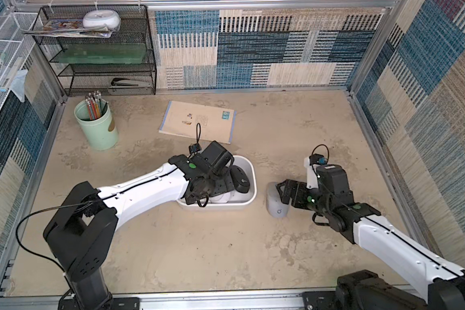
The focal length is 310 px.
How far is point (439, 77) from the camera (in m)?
0.83
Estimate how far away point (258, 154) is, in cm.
104.3
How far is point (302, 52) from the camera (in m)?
1.14
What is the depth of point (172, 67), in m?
1.18
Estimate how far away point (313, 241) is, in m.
0.86
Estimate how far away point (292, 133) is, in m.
1.11
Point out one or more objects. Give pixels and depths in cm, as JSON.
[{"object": "white oval device on shelf", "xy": [110, 19], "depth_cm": 89.5}, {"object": "black wire mesh shelf", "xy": [117, 66], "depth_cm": 116.3}, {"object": "mint green pencil cup", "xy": [101, 133], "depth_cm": 100.8}, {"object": "coloured pencils bunch", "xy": [96, 106], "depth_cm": 97.5}, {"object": "magazine on shelf", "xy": [68, 28], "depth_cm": 93.4}]
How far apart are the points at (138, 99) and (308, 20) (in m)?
0.69
